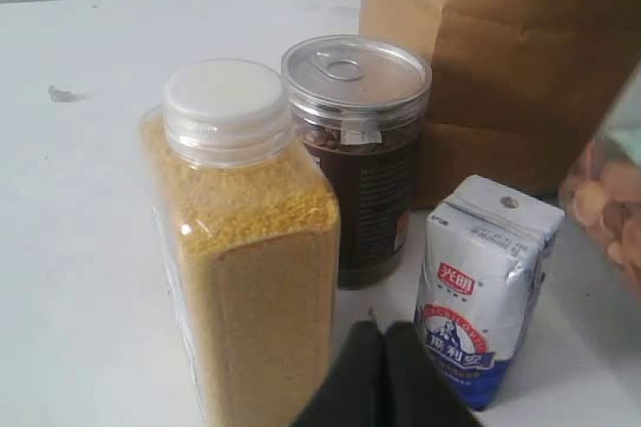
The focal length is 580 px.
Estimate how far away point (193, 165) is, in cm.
18.2
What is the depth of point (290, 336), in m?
0.213
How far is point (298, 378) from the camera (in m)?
0.233
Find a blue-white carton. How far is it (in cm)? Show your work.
Location: (486, 294)
Endpoints: (421, 273), (531, 312)
Size in the image = sqrt((531 - 421)^2 + (312 - 273)^2) = 117 px
Actual size ≈ 4.8 cm
Distance from the camera = focal length * actual size / size in the image = 580 * 4.8 / 117 = 23.8 cm
